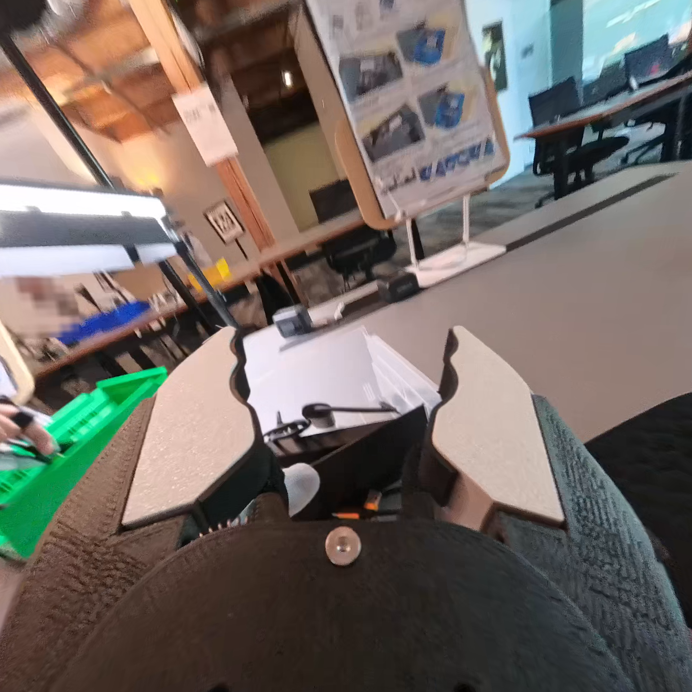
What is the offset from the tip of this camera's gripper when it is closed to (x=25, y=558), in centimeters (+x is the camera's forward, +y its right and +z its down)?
(20.6, -38.6, 26.6)

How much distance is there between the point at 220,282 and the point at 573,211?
1.803m

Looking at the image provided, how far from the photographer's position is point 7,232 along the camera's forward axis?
40.8 cm

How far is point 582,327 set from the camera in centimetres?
37.5

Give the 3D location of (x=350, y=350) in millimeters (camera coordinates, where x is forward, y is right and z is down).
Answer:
(373, 6, 6)

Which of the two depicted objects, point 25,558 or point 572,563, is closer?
point 572,563

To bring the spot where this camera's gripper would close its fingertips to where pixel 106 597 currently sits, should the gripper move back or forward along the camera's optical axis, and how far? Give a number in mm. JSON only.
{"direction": "back", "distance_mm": 97}

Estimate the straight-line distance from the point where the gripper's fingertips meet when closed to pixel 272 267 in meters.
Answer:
2.356

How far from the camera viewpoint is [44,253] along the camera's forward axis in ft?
1.479

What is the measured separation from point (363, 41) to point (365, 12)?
0.048m

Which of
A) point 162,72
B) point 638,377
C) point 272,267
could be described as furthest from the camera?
point 162,72

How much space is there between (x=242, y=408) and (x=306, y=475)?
0.523 ft

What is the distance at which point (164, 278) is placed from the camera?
71.43 inches

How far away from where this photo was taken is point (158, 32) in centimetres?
198.3

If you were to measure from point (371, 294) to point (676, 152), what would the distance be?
347.7 cm

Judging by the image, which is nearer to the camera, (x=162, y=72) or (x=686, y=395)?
(x=686, y=395)

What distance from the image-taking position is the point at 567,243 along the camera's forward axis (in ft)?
1.929

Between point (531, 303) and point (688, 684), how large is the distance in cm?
50.0

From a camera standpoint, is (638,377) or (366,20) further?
(366,20)

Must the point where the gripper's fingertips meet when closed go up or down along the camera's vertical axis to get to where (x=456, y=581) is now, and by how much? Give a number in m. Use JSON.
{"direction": "down", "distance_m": 0.046}

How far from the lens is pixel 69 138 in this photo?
1.131 metres

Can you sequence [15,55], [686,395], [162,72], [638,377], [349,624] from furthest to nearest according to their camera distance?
[162,72], [15,55], [638,377], [686,395], [349,624]

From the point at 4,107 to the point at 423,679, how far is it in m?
5.503

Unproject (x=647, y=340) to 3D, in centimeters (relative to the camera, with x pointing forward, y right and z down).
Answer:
(32.2, 33.4, -0.6)

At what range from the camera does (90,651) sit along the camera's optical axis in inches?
1.54

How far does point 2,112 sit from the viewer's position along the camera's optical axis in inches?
123.42

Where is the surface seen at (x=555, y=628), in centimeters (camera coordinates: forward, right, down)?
(4.1, 2.9, 4.0)
